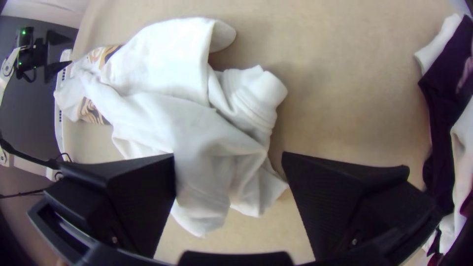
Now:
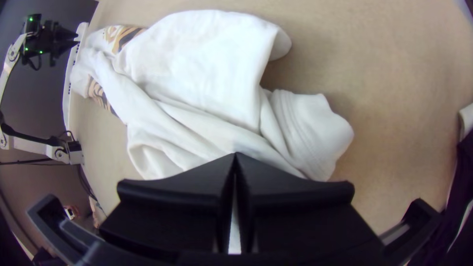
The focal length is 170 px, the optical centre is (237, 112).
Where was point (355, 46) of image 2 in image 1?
[289, 21]
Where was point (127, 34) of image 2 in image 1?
[111, 51]
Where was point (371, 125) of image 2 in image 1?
[314, 80]
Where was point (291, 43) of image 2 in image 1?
[236, 31]
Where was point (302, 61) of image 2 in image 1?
[246, 43]
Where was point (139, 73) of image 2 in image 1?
[124, 78]
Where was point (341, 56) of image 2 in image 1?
[277, 32]
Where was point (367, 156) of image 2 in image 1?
[319, 107]
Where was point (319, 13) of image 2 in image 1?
[257, 4]
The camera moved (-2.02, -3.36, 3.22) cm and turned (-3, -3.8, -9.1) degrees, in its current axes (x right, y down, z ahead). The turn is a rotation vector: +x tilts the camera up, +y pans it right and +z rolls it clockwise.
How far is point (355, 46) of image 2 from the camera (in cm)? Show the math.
Match in image 1: (289, 21)
Lens distortion: too large to triangulate
Depth: about 10.2 cm
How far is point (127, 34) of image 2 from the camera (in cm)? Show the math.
Match in image 1: (111, 51)
Lens distortion: too large to triangulate
Depth: about 19.4 cm
